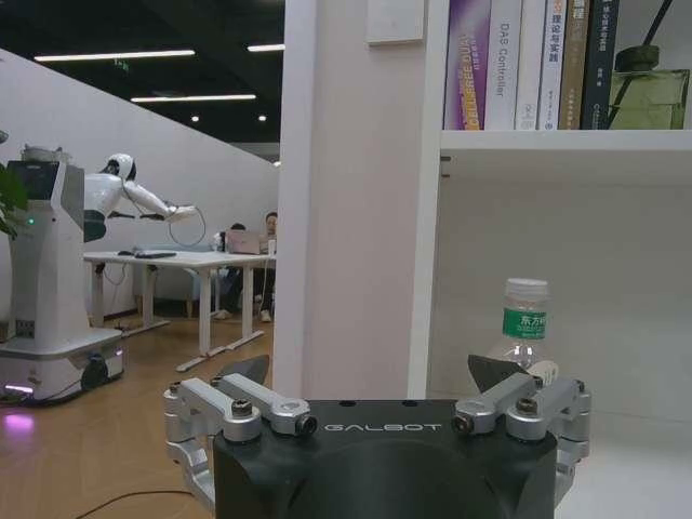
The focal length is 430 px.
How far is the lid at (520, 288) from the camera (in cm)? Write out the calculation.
Real span ≈ 4.0 cm
Edge pixels: (505, 287), (547, 291)
Span in pixels = √((547 − 505)² + (291 − 287)²) = 42 px
Depth = focal length × real span ÷ span in pixels = 430 × 4.0 ÷ 42 = 41.0 cm
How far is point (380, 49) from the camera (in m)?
0.663
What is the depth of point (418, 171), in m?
0.661
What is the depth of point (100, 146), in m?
3.906
